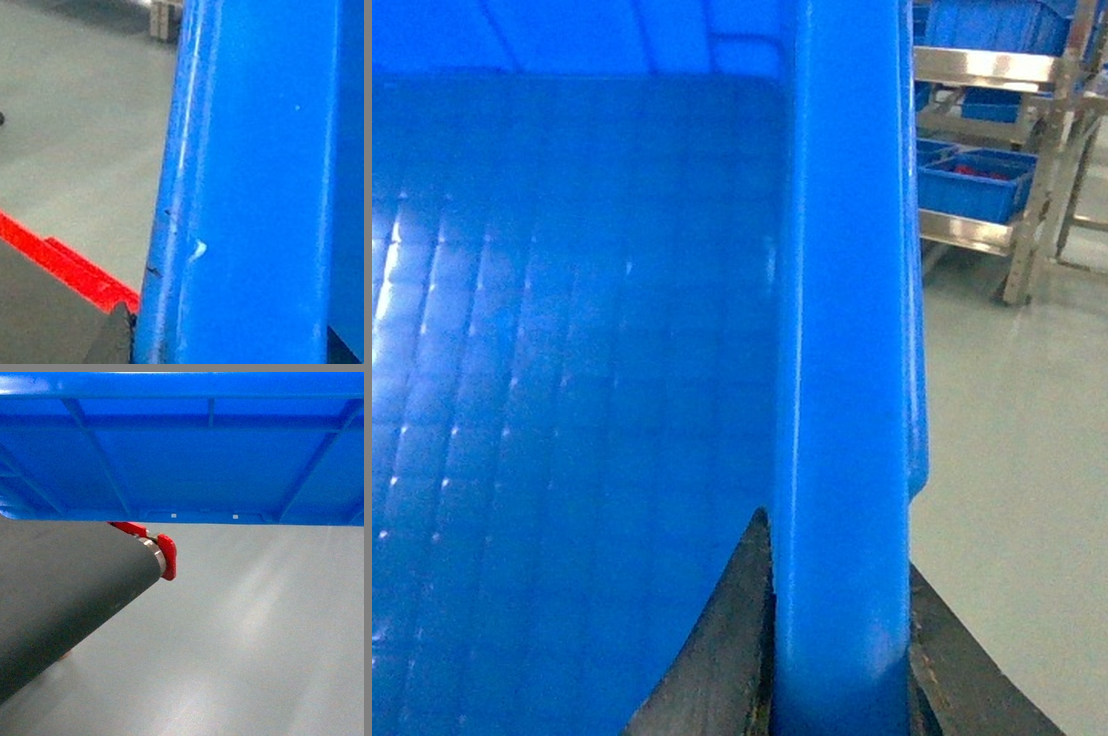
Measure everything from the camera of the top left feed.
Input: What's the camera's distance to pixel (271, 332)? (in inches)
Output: approx. 2.7 inches
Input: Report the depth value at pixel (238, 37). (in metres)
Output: approx. 0.077 metres
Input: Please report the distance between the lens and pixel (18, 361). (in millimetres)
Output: approx. 531 millimetres
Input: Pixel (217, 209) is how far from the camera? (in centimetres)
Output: approx. 7.1 centimetres
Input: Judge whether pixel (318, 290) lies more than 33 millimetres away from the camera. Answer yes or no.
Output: yes
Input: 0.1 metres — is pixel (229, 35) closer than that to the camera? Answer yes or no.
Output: yes
